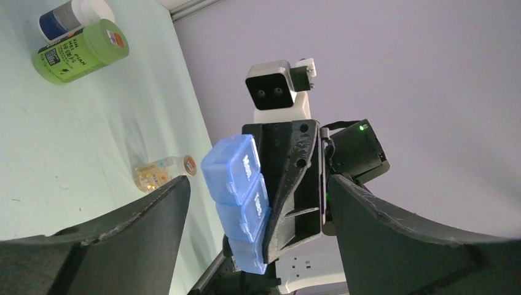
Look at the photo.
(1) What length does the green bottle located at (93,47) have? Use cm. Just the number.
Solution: 11.6
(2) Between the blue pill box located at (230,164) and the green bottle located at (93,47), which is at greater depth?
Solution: green bottle
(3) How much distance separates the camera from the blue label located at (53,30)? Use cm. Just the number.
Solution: 35.3
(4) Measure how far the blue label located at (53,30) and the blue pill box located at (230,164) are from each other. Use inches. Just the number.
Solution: 15.0
